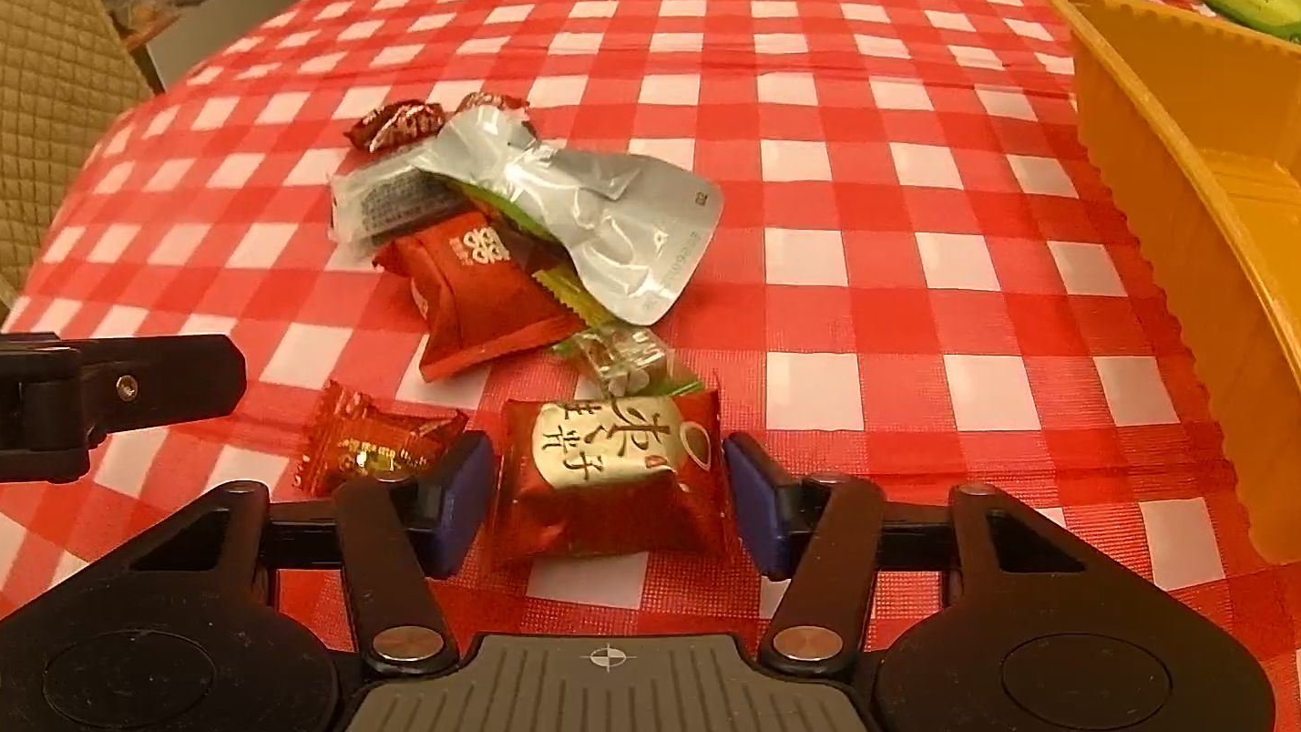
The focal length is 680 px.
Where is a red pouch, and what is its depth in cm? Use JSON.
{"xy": [620, 473], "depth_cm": 14.3}
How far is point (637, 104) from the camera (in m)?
0.307
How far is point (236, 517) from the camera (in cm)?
7.7
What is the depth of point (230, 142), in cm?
34.0
